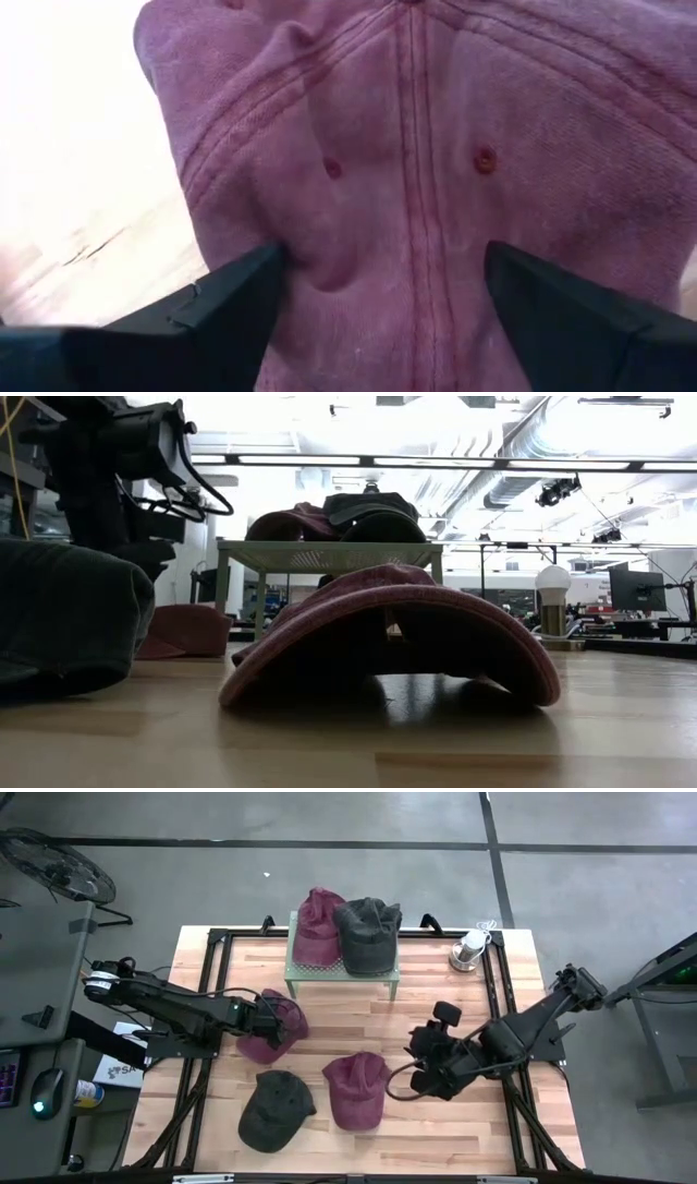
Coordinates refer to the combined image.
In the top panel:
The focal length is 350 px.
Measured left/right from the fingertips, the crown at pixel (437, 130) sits 2 centimeters to the right.
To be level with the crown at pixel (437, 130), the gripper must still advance 2 centimeters.
